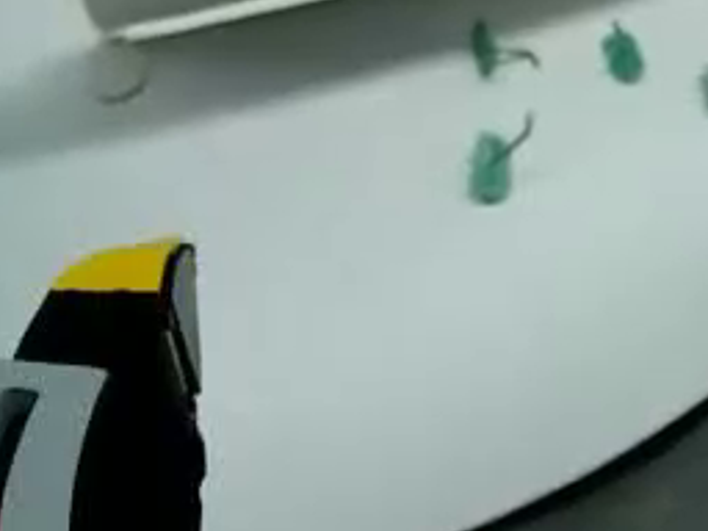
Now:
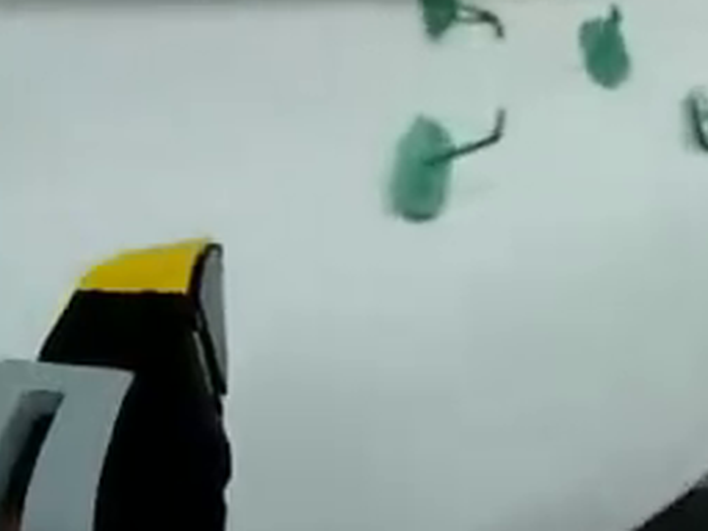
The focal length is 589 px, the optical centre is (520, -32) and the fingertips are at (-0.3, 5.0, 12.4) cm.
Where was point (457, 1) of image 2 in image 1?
[497, 47]
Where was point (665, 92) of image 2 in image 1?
[682, 75]
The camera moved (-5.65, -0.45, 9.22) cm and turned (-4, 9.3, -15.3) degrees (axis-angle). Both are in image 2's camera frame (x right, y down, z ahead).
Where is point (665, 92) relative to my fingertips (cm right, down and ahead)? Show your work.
Match in image 1: (682, 75)
Lens distortion: small
With the camera's turn undone = (682, 75) rotated by (4, -9.3, 15.3) degrees = (556, 56)
Disparity in x = 556 - 665 = -109 px
Pixels from centre = 556 - 520 = 36 px
Depth = (focal length * move right - pixels from centre * move ahead) / disparity = (589 * (-5.65) - 36 * 9.22) / (-109) = (-3327.85 - 331.92) / (-109) = -3659.77 / (-109) = 33.6 cm
Right of the camera: about 8.6 cm
Down from the camera: about 7.4 cm
Offset = (right, down, depth) - fingertips = (8.6, 7.4, 33.6) - (-0.3, 5.0, 12.4) = (8.9, 2.4, 21.2) cm
Would closing now pinch that exact spot? no
